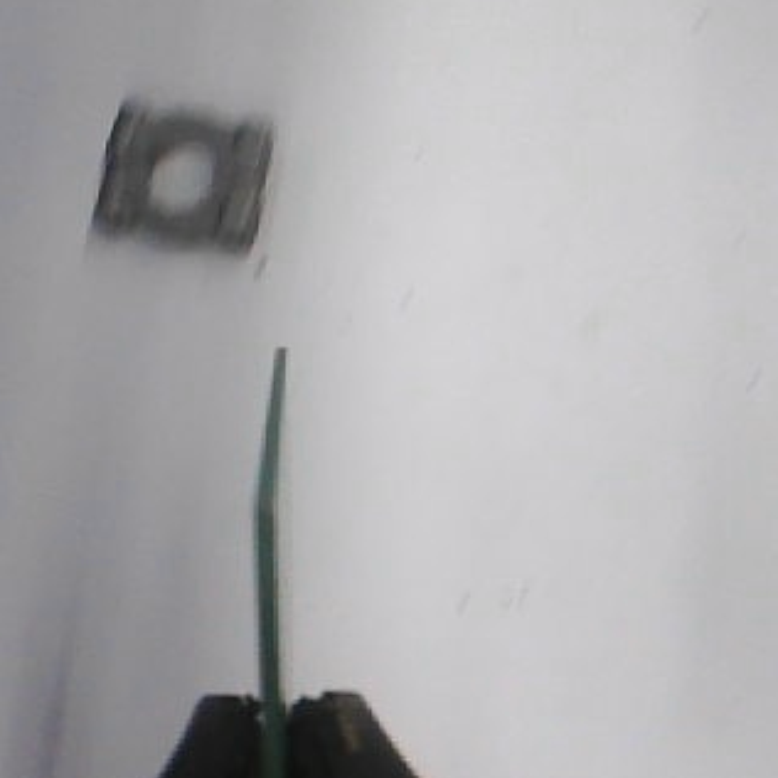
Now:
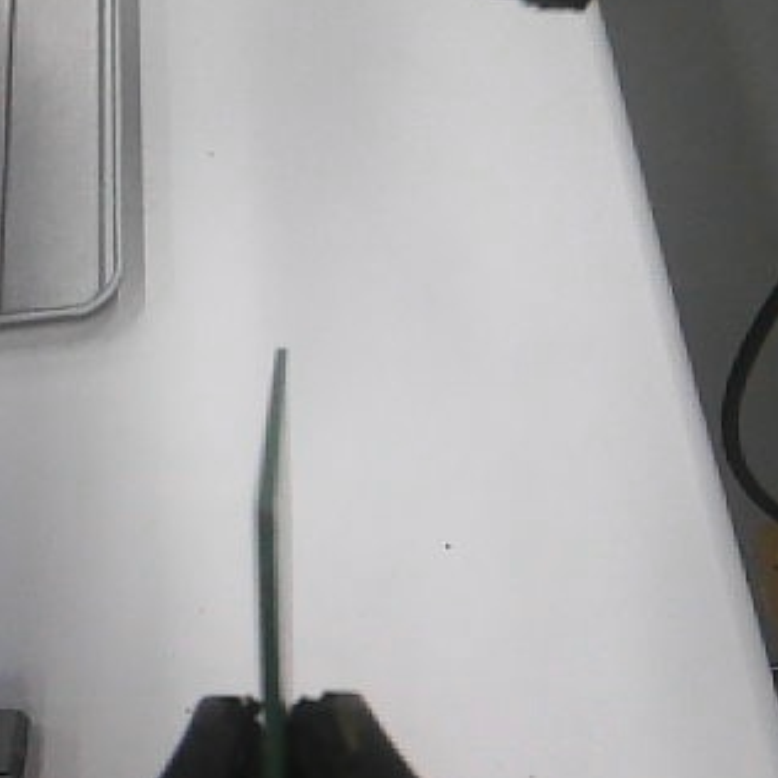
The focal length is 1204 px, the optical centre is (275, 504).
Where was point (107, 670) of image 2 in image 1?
[349, 111]
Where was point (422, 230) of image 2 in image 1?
out of view
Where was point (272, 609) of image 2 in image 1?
on the gripper
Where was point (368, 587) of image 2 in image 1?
[611, 62]
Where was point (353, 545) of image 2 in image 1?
[603, 22]
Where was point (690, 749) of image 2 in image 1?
out of view
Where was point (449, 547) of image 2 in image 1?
[698, 34]
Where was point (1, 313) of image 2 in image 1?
out of view
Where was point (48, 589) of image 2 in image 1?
[301, 33]
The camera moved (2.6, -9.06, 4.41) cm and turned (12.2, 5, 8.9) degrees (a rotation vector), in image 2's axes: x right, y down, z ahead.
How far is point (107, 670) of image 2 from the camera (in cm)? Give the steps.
Match in image 1: (349, 111)
Lens distortion: small
With the camera's turn undone = (349, 111) rotated by (-12.2, -5, -8.9) degrees = (203, 381)
Parallax in y = 381 - 670 = -289 px
Pixels from centre = 381 - 504 = -123 px
Depth = (focal length · move down - pixels from centre · move ahead) / parallax = (1204 · (-9.06) - (-123) · 4.41) / (-289) = (-10908.24 - (-542.43)) / (-289) = -10365.81 / (-289) = 35.9 cm
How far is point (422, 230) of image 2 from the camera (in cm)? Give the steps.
Match in image 1: out of view, so can't triangulate
Estimated depth ≈ 41.4 cm
